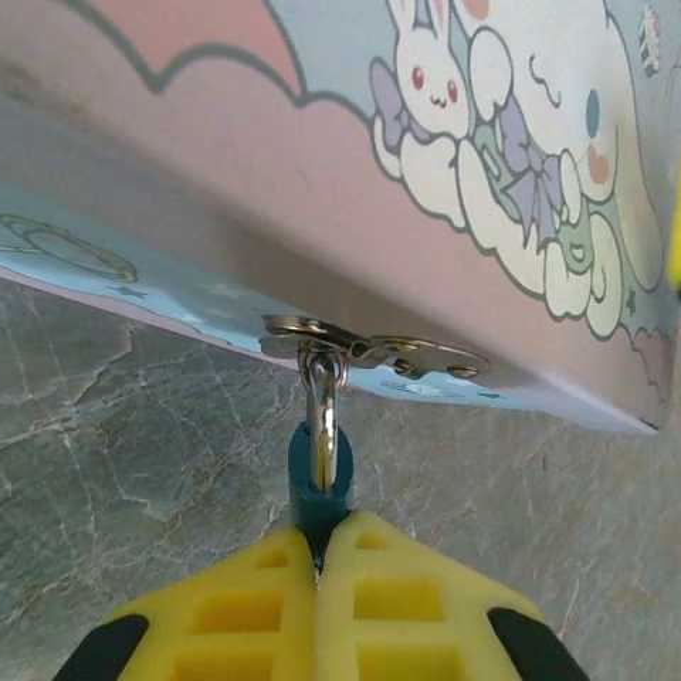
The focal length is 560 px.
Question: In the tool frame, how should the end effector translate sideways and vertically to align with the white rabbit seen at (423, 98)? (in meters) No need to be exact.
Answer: right: 0.01 m; up: 0.07 m

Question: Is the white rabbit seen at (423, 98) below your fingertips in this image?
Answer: no

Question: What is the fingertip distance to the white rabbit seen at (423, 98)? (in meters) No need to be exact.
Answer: ~0.07 m

